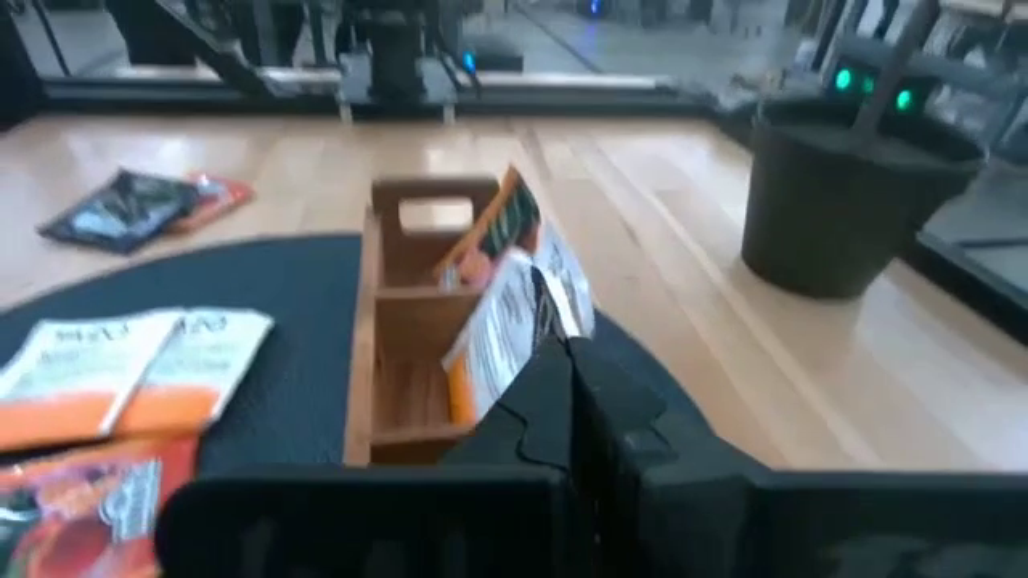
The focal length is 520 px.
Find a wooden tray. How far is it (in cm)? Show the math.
Pixel: (408, 321)
Opposite edges: (356, 313), (462, 327)
Size in the image = √((462 - 356)² + (327 - 313)²) = 107 px
Actual size ≈ 4.9 cm
Distance from the camera = focal length × actual size / size in the image = 520 × 4.9 / 107 = 23.8 cm
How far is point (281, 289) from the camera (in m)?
0.299
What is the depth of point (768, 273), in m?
0.338
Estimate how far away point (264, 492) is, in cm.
3.4
